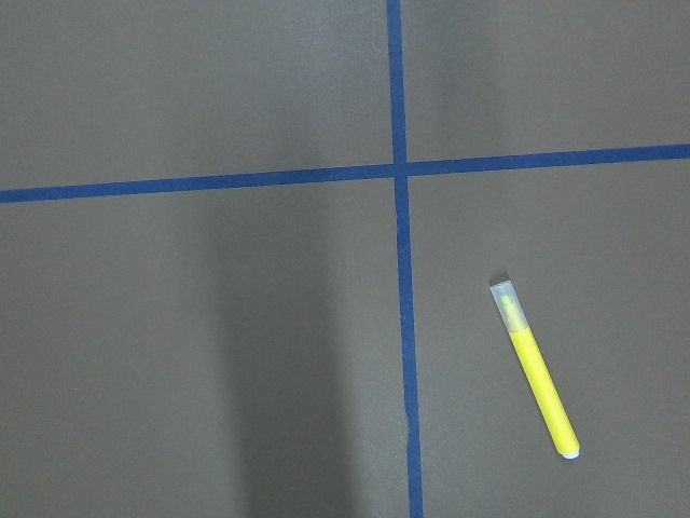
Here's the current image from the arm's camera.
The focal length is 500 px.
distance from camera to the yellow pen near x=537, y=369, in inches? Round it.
14
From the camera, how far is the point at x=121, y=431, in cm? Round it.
40
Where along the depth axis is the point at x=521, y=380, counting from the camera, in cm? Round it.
37
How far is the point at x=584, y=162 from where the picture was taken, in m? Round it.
0.36
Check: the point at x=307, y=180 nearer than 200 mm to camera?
Nope
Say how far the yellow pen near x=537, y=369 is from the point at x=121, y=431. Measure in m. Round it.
0.32
